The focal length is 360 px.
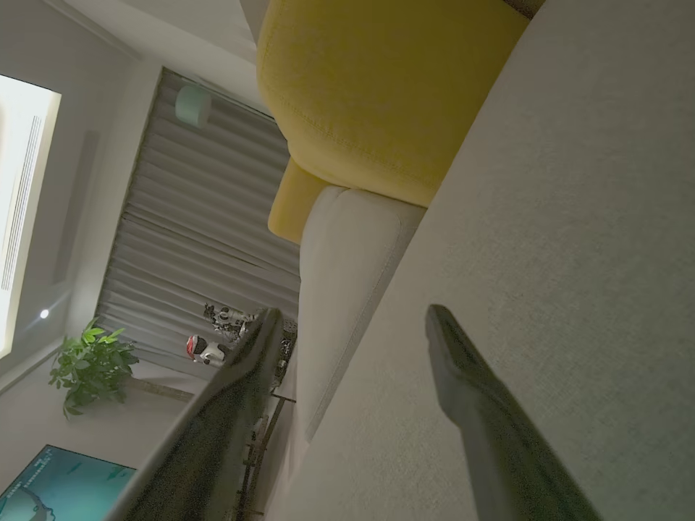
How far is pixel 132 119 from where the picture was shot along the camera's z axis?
347.9cm

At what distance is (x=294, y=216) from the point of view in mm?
2995

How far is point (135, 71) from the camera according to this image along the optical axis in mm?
3394

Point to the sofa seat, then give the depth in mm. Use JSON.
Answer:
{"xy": [609, 253], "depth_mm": 175}

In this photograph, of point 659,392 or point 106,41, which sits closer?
point 659,392

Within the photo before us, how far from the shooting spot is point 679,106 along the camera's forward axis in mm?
172

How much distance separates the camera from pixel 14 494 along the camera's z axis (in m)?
2.123

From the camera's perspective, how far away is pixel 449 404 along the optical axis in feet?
0.273

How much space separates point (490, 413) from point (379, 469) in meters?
0.258

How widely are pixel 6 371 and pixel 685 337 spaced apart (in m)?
4.512

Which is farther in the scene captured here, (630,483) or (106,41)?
(106,41)

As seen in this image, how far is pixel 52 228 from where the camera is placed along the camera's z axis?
3.207m

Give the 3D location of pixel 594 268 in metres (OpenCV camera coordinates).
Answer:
(0.126, 0.004, 0.180)

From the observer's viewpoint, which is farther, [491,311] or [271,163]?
[271,163]

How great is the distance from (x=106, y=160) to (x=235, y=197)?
126.1 centimetres

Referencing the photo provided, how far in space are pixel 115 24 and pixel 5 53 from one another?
66.6 cm

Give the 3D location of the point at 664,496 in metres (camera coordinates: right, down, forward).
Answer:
(0.116, 0.086, 0.118)

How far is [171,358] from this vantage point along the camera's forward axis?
159.50 inches
